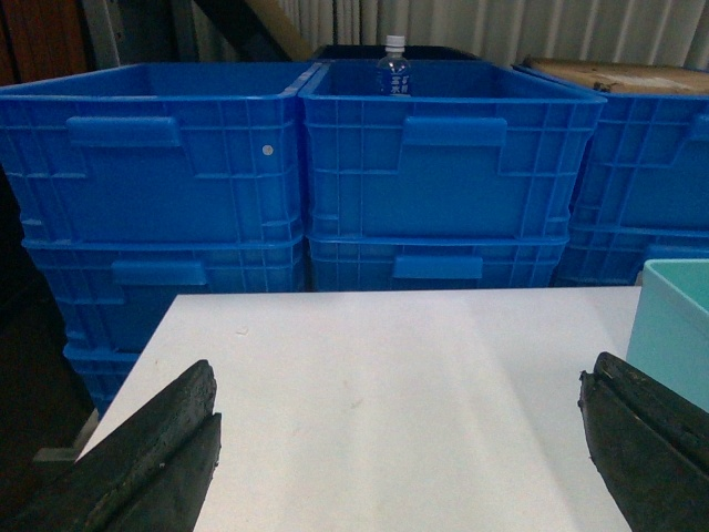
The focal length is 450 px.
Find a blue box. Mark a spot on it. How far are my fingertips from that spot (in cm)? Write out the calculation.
Where the fingertips would meet: pixel (402, 378), depth ≈ 10.0 cm
Blue box: pixel (473, 157), depth ≈ 47.7 cm
Ahead = object depth − fingertip depth = 47.7 − 10.0 = 37.7 cm
Right of the fingertips ≈ 10.8 cm
Down from the fingertips ≈ -15.0 cm
Distance = √(ahead² + right² + down²) = √(37.7² + 10.8² + (-15.0)²) = 42.0 cm
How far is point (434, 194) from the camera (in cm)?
49.9
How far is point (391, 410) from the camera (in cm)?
37.0
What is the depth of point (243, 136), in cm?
44.0
